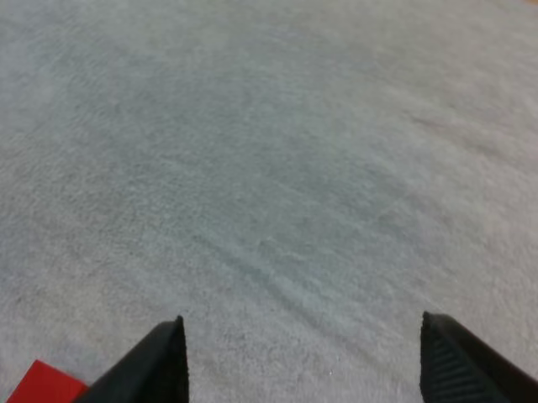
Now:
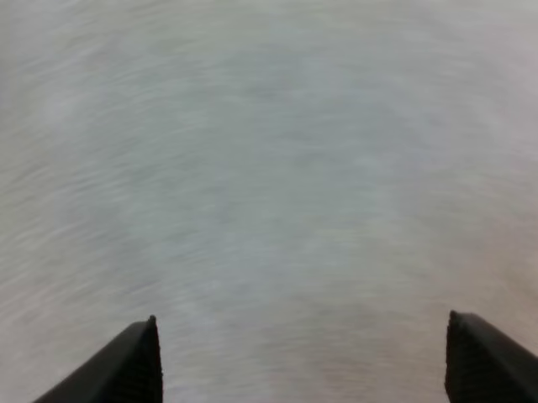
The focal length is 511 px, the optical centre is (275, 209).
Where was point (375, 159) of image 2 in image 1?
[271, 65]
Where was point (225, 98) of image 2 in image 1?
[166, 56]
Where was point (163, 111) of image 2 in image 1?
[126, 72]
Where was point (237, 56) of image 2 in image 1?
[167, 34]
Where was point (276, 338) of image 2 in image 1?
[237, 168]
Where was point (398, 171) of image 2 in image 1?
[288, 67]
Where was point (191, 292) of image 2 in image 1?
[173, 159]
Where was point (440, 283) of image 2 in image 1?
[331, 115]
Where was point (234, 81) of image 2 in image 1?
[168, 47]
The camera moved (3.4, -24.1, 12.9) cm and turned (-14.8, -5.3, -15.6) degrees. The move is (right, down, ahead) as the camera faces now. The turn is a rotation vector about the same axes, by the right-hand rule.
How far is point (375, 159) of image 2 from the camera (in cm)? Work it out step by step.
In image 1: (271, 65)
Lens distortion: small
Without the rotation = (271, 65) rotated by (14.8, 5.3, 15.6) degrees = (384, -81)
Disparity in y = -81 - 159 = -240 px
Pixels from centre = -81 - 209 = -290 px
Depth = (focal length × move down - pixels from centre × move ahead) / disparity = (511 × (-24.1) - (-290) × 12.9) / (-240) = (-12315.1 - (-3741)) / (-240) = -8574.1 / (-240) = 35.7 cm
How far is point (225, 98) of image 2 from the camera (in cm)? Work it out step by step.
In image 1: (166, 56)
Lens distortion: small
Without the rotation = (166, 56) rotated by (14.8, 5.3, 15.6) degrees = (273, -120)
Disparity in y = -120 - 98 = -218 px
Pixels from centre = -120 - 209 = -329 px
Depth = (focal length × move down - pixels from centre × move ahead) / disparity = (511 × (-24.1) - (-329) × 12.9) / (-218) = (-12315.1 - (-4244.1)) / (-218) = -8071 / (-218) = 37.0 cm
